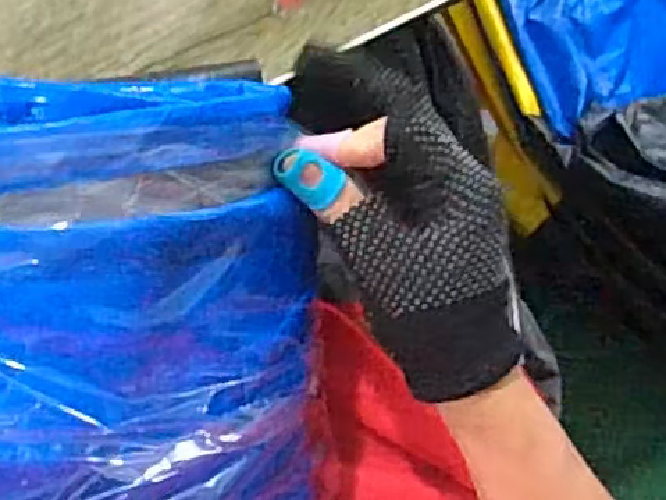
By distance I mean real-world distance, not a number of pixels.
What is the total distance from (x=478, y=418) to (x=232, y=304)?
11.0 cm

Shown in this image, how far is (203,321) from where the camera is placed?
1.104 ft

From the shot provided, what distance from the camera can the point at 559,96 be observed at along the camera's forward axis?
2.401ft

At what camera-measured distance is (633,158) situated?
2.402 feet

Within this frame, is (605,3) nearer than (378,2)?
No

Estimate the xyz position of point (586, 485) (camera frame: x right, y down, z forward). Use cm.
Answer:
(10.4, 9.6, 36.3)

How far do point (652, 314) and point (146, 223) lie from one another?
590 mm

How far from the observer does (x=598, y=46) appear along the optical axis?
81.7cm

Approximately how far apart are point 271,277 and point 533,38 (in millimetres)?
478

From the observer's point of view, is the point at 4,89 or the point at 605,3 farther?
the point at 605,3

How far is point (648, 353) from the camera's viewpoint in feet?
2.62

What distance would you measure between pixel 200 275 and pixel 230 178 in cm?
3.8

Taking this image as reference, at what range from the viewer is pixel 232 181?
33.0cm

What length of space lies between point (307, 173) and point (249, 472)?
125 millimetres

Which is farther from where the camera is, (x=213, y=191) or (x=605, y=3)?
(x=605, y=3)

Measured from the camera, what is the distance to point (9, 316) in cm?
31.1

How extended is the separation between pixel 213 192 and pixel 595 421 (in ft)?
2.08

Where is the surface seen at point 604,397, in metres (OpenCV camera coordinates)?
(0.255, 0.139, 0.837)

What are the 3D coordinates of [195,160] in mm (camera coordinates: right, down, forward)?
(-50, -32, 319)

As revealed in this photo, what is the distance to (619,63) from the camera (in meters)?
0.82

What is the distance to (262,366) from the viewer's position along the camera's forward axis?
0.36 m

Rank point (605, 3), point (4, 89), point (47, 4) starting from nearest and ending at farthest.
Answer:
point (4, 89) < point (47, 4) < point (605, 3)

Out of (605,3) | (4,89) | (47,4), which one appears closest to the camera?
(4,89)
